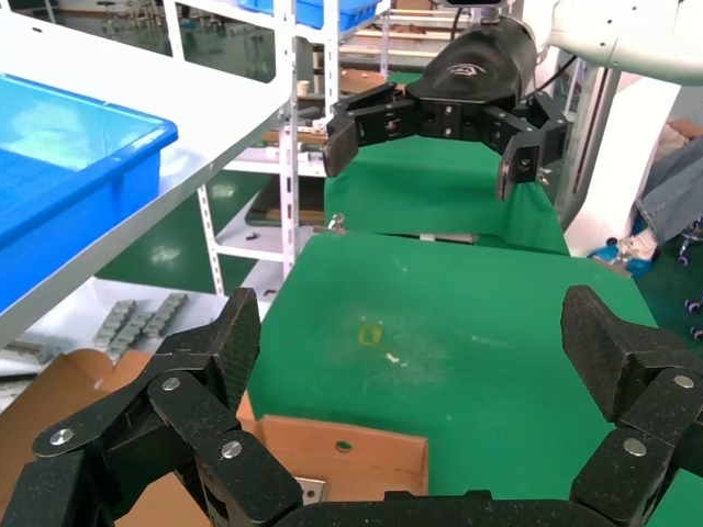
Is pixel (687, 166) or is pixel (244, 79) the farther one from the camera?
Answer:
Out of pixel (687, 166) and pixel (244, 79), the one further from the camera is pixel (687, 166).
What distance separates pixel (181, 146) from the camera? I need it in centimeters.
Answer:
By my estimate, pixel (181, 146) is 52.6 cm from the camera.
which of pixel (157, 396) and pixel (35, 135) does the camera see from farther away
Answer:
In terms of distance to the camera, between pixel (157, 396) and pixel (35, 135) the larger belongs to pixel (35, 135).
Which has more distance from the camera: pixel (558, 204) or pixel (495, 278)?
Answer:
Out of pixel (495, 278) and pixel (558, 204), the one further from the camera is pixel (558, 204).
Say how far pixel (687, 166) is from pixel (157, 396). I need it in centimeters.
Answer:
The straight-line distance between pixel (687, 166) and pixel (157, 396) is 227.1 cm.
